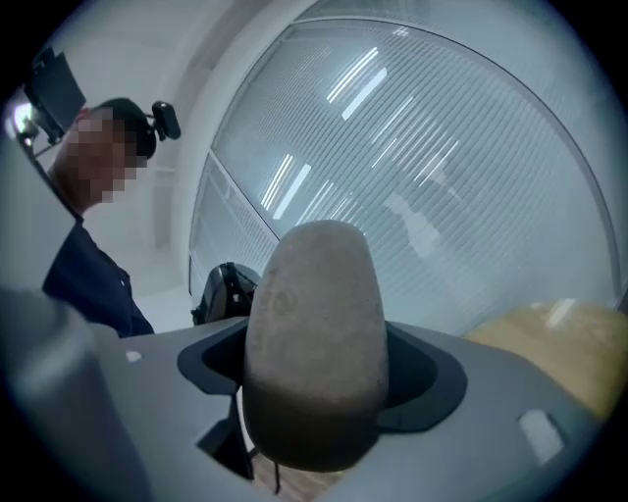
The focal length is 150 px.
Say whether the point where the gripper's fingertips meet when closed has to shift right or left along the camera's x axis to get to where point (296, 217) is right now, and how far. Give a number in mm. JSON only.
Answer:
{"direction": "left", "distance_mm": 68}

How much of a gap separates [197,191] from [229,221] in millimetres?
652

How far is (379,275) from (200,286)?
1919 millimetres

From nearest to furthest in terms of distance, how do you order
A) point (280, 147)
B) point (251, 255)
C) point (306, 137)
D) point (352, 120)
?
point (352, 120) < point (306, 137) < point (280, 147) < point (251, 255)

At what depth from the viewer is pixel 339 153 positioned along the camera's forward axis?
446 millimetres

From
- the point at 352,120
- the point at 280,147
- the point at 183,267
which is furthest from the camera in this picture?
the point at 183,267

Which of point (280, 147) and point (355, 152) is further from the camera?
point (280, 147)

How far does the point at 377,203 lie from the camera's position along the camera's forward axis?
0.418 metres

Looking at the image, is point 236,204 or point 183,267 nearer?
point 236,204

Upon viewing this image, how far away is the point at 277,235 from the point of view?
25.73 inches

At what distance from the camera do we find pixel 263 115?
58.3 centimetres

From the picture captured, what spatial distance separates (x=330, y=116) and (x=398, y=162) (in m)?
0.304

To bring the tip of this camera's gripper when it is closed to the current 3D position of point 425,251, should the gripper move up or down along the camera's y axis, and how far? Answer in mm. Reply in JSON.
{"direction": "up", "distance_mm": 46}

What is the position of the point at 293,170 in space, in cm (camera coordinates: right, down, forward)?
(-8.7, -31.6, 54.9)

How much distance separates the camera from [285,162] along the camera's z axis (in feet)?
1.852

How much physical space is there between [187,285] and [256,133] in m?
2.422

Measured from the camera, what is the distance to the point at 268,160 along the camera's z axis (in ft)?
2.002

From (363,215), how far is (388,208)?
0.078 meters

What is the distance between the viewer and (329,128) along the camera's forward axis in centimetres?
44.2

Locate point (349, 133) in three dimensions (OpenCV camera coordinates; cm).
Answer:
(11.3, -38.2, 41.2)

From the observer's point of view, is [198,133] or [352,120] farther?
[198,133]

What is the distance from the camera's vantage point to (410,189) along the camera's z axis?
0.361m

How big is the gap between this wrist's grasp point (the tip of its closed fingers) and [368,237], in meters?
0.395

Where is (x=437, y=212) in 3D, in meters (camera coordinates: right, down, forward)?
(0.334, -0.101, 0.334)

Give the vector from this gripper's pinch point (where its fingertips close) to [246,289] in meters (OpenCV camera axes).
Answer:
(-0.059, -0.014, 0.026)

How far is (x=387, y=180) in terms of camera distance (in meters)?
0.390

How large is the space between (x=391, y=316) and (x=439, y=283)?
0.190 meters
